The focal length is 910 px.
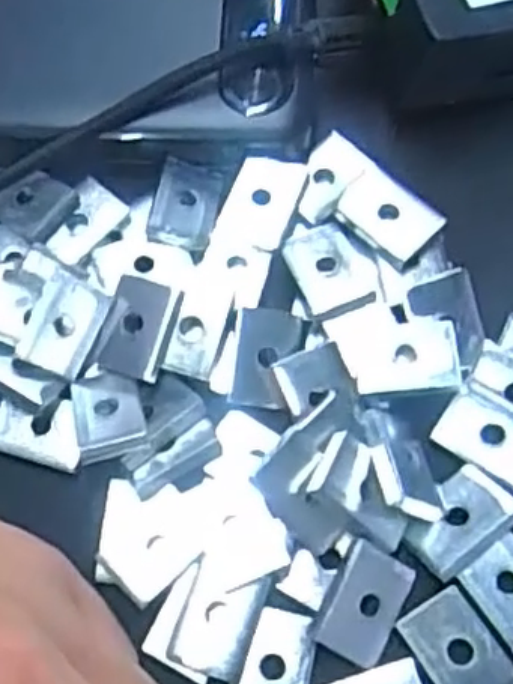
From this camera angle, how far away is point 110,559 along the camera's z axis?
0.792 feet

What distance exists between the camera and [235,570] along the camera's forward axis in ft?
0.784

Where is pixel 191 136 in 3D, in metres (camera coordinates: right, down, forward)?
(-0.020, -0.063, 0.273)

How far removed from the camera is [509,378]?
25.6cm

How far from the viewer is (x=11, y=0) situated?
0.282 meters

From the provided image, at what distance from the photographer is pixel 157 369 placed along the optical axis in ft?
0.834

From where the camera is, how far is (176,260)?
0.887 feet

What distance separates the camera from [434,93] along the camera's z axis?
0.279 meters

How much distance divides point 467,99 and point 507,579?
0.143 meters

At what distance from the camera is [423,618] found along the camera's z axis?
237mm

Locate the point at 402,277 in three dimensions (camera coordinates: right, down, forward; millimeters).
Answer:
(42, -19, 266)

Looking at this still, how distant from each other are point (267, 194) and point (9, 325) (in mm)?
84

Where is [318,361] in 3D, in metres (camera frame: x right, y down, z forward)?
(0.017, 0.005, 0.254)

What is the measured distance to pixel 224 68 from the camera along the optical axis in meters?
0.267

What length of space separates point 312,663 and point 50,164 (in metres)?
0.161

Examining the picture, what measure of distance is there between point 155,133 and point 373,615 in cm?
15.1

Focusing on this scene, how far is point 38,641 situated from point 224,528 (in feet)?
0.208
